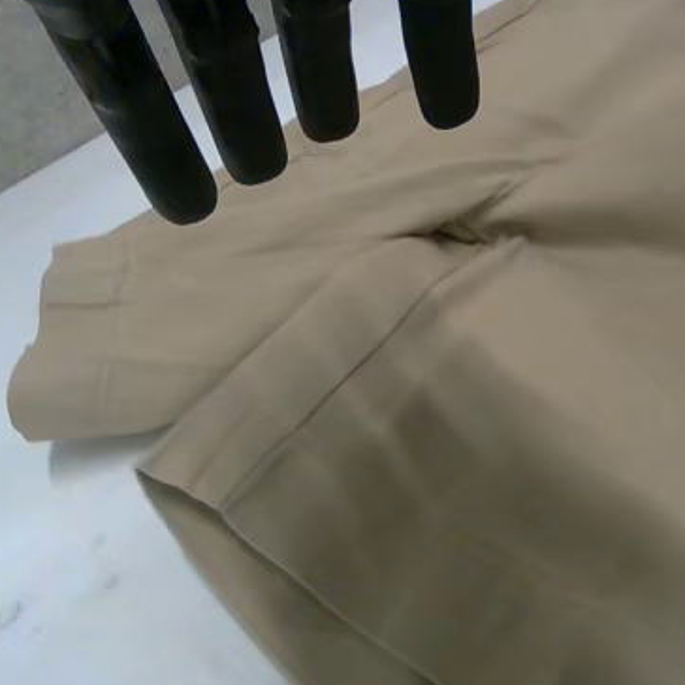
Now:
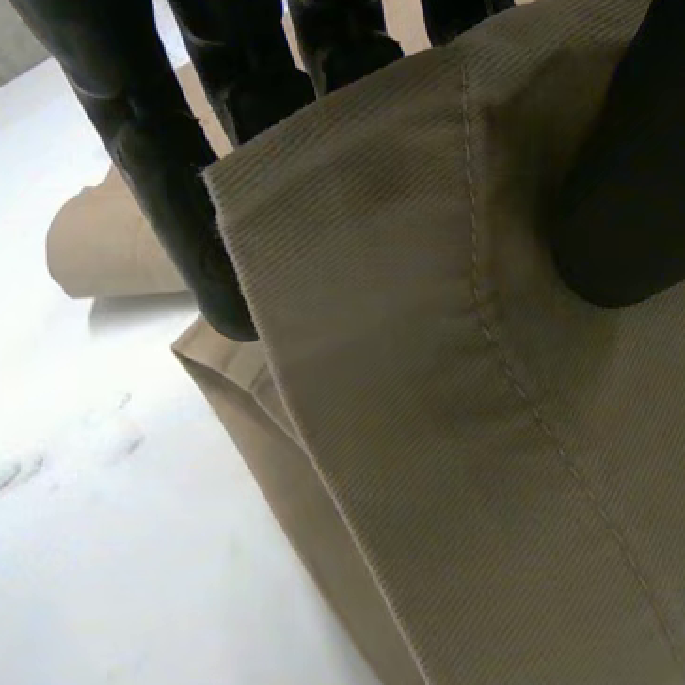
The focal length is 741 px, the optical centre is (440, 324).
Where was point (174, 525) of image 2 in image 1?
[159, 651]
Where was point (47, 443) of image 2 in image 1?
[25, 590]
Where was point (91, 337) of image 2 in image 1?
[55, 487]
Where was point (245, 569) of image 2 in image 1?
[229, 680]
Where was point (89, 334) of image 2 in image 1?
[52, 483]
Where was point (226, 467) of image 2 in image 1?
[201, 593]
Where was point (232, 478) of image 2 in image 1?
[208, 603]
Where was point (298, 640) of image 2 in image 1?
out of view
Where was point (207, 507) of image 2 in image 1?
[188, 630]
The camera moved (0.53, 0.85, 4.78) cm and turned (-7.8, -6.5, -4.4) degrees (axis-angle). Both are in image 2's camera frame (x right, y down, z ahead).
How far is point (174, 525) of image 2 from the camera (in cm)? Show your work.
Same point in image 1: (159, 651)
Lens distortion: small
Without the rotation = (159, 651) rotated by (7.8, 6.5, 4.4) degrees = (244, 510)
Parallax in x = 244 - 174 = 70 px
Pixels from centre = 244 - 440 = -196 px
Depth = (focal length · move right - pixels from centre · move ahead) / parallax = (741 · 0.53 - (-196) · 4.78) / 70 = (392.73 - (-936.88)) / 70 = 1329.61 / 70 = 19.0 cm
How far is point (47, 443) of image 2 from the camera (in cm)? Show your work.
Same point in image 1: (25, 590)
Lens distortion: small
Without the rotation = (25, 590) rotated by (7.8, 6.5, 4.4) degrees = (128, 444)
Parallax in x = 128 - 47 = 81 px
Pixels from centre = 128 - 440 = -312 px
Depth = (focal length · move right - pixels from centre · move ahead) / parallax = (741 · 0.53 - (-312) · 4.78) / 81 = (392.73 - (-1491.36)) / 81 = 1884.09 / 81 = 23.3 cm
